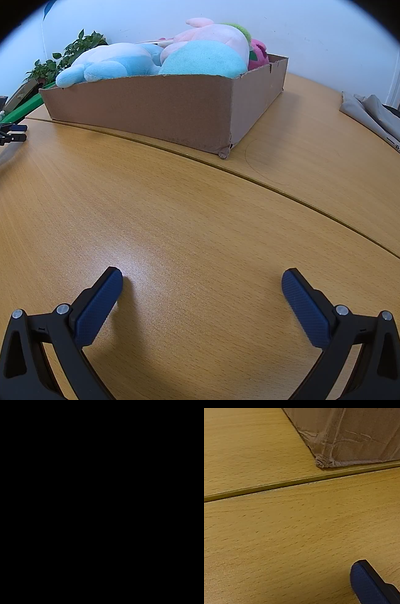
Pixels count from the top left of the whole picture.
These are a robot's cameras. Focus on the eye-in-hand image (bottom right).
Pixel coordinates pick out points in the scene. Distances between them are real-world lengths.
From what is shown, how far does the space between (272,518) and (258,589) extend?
0.046 m

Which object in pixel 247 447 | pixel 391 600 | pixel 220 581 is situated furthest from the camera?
pixel 247 447

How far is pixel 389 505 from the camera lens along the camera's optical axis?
6.12 inches

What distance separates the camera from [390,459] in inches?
7.08

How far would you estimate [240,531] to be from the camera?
0.121m

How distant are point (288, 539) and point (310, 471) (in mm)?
60

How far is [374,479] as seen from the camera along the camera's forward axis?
6.62 inches

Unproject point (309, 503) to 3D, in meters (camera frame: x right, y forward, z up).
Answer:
(0.005, 0.141, 0.002)

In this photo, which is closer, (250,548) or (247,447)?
(250,548)

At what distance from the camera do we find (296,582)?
10.9 cm

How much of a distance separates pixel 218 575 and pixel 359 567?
0.076 meters

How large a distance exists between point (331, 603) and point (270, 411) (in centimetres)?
18.5

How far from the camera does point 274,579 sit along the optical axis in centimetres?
10.8

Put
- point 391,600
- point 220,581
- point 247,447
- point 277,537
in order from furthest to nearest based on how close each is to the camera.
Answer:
1. point 247,447
2. point 277,537
3. point 220,581
4. point 391,600

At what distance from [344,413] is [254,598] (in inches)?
4.68

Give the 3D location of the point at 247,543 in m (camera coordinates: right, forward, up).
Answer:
(-0.031, 0.118, -0.022)

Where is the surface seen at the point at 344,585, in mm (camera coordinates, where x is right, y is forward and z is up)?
(25, 112, -45)

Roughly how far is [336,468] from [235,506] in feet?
0.275

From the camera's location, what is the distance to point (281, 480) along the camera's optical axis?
5.85 inches

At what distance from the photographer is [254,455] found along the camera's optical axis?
0.160m

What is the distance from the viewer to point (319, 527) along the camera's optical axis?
13.2 cm

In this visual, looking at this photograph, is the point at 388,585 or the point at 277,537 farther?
the point at 277,537

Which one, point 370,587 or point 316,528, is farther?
point 316,528
